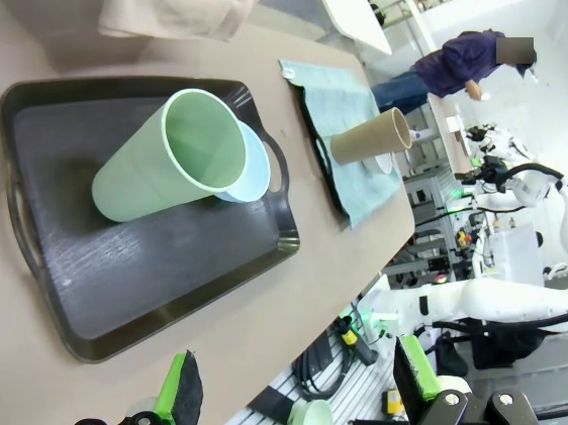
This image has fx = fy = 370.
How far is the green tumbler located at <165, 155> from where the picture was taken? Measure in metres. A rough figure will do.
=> about 0.25 m
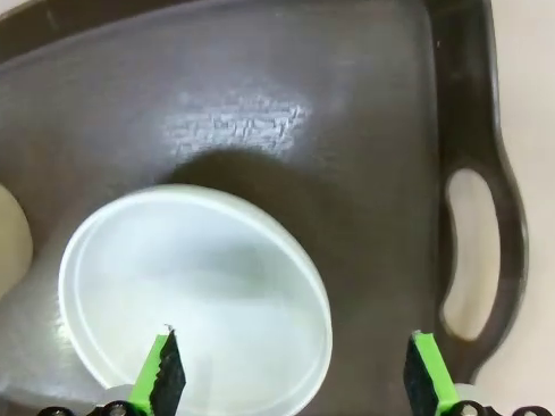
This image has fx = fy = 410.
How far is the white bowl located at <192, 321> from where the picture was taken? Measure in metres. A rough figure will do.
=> about 0.20 m
